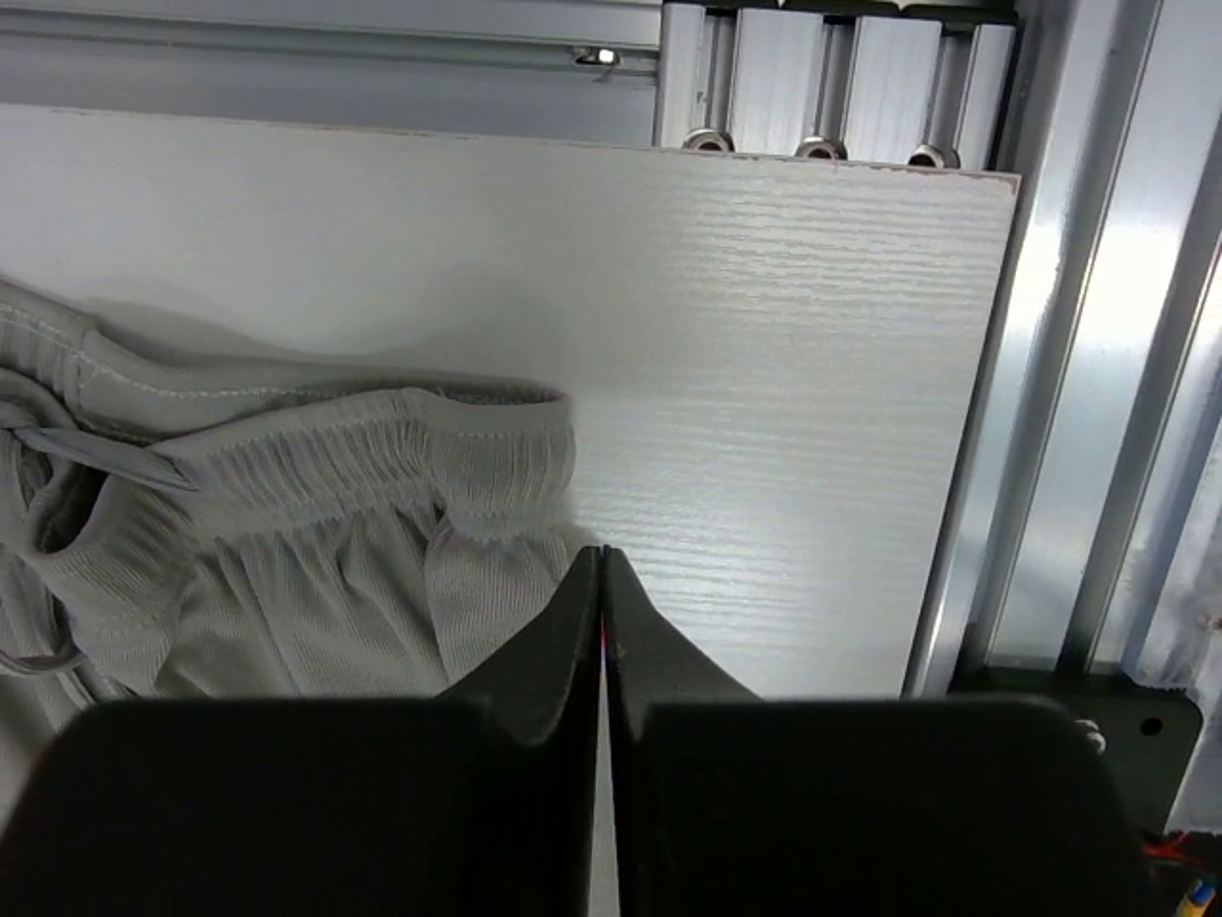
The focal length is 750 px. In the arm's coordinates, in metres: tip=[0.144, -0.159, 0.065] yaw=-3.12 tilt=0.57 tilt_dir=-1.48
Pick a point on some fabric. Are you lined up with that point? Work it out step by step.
Fabric: pixel (226, 530)
Spot straight below the gripper: (609, 469)
Offset right in the image ≈ -0.108 m
Offset up in the image ≈ -0.016 m
Image right, in the arm's axes = (cos(yaw), sin(yaw)) = (cos(-3.12), sin(-3.12)) = (-1.000, -0.022)
Image up, in the arm's axes = (-sin(yaw), cos(yaw)) = (0.022, -1.000)
Move = offset right × image right + offset up × image up = -0.108 × (-1.000, -0.022) + (-0.016) × (0.022, -1.000) = (0.108, 0.018) m
New position = tip + move = (0.144, -0.159) + (0.108, 0.018) = (0.252, -0.141) m
Length of the move = √(0.108² + 0.018²) = 0.109 m
Lined up (within 0.02 m)? 0.109 ≥ 0.02, so no
